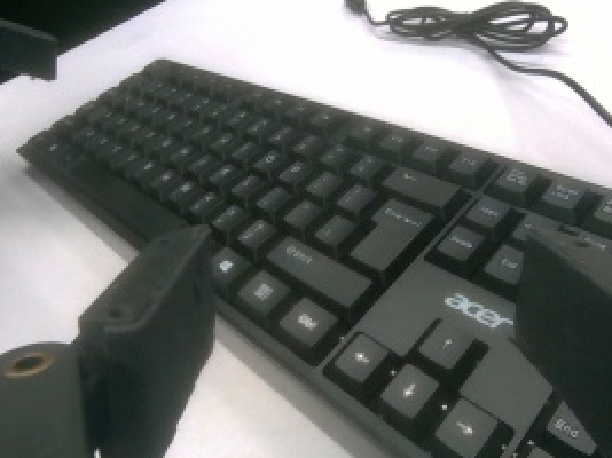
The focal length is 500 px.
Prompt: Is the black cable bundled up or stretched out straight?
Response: Most of the cable in view is bundled up in loops.

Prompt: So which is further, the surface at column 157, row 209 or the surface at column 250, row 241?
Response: The surface at column 157, row 209, by depth.

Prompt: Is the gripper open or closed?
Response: The gripper is open.

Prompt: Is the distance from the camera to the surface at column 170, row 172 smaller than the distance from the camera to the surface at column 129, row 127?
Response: yes

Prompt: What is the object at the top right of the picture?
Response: A bundled black cable

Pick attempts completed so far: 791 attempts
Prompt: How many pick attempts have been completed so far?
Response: 791 attempts

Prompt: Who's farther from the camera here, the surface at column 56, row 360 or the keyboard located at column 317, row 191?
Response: The keyboard located at column 317, row 191 is further.

